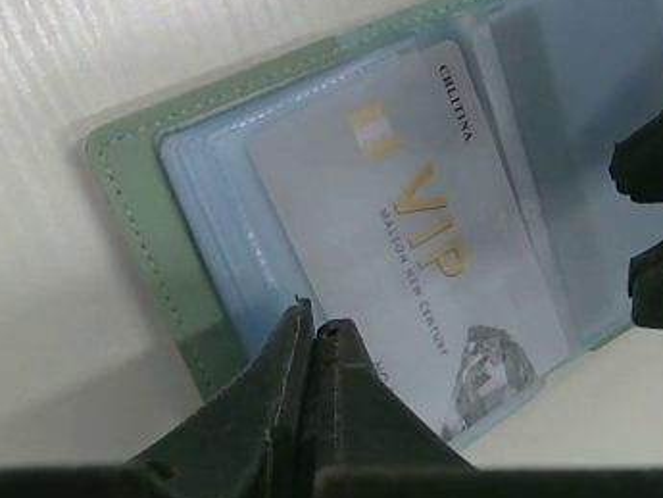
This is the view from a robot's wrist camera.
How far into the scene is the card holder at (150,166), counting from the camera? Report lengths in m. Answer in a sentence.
The estimated depth of the card holder at (150,166) from the camera is 0.155 m.
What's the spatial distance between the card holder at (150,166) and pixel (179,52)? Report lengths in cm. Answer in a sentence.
Measured point to point, the card holder at (150,166) and pixel (179,52) are 2.4 cm apart.
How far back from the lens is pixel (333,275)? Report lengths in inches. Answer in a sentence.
Pixel (333,275) lies at roughly 6.6 in from the camera.
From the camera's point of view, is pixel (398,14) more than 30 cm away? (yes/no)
no
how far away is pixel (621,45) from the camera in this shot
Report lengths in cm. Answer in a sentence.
The camera sees pixel (621,45) at a depth of 19.2 cm.
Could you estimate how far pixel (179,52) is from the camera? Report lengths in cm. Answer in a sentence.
The distance between the lens and pixel (179,52) is 15.6 cm.
